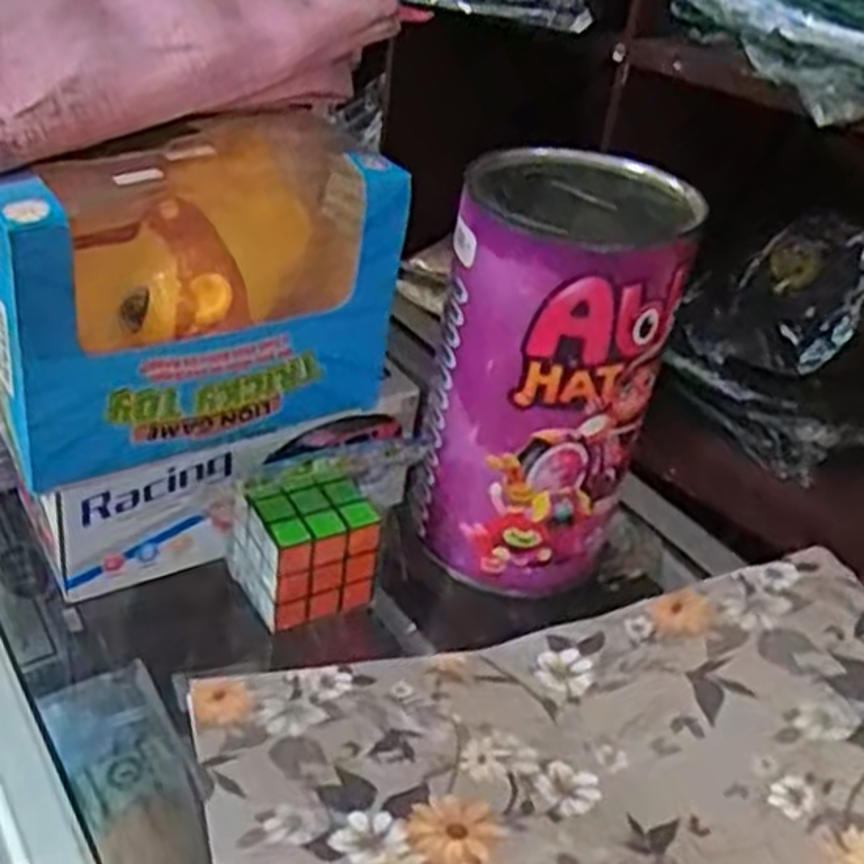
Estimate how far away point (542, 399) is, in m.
0.438
